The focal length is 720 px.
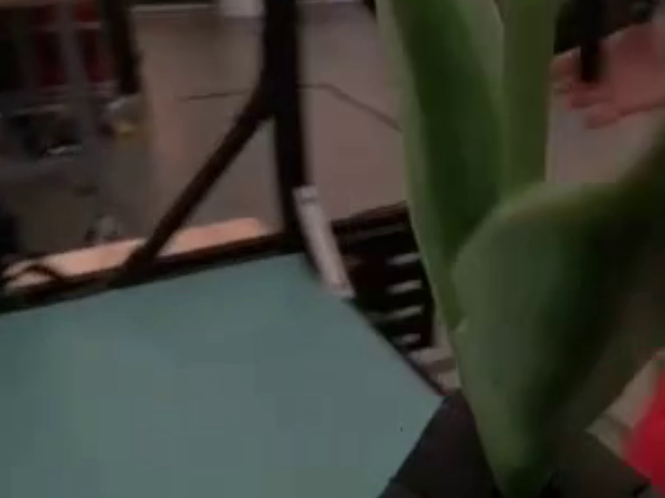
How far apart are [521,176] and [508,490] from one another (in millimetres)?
35

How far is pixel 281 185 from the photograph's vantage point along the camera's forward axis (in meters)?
0.937

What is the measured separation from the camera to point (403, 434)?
0.646 meters

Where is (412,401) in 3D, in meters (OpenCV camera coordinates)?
(0.078, 0.148, 0.690)

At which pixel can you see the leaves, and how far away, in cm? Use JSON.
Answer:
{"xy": [619, 279], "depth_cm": 5.9}

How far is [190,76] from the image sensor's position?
5.337 meters

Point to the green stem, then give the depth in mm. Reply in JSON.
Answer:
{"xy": [503, 463], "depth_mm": 75}

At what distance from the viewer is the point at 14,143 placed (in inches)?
130.19

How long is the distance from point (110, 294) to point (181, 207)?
0.134 m

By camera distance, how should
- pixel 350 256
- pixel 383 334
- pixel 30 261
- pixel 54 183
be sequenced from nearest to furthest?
1. pixel 383 334
2. pixel 30 261
3. pixel 350 256
4. pixel 54 183

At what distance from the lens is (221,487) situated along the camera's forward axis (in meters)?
0.601

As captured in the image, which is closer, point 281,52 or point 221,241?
point 281,52

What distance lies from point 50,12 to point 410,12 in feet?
11.202

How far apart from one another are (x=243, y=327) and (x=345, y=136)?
3.545m

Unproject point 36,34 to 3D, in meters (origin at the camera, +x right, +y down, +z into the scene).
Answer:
(-1.181, -0.863, 3.200)

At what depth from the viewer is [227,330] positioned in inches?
32.23

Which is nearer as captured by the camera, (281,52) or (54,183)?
(281,52)

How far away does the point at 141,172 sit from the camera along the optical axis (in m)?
3.841

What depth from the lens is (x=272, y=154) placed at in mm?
920
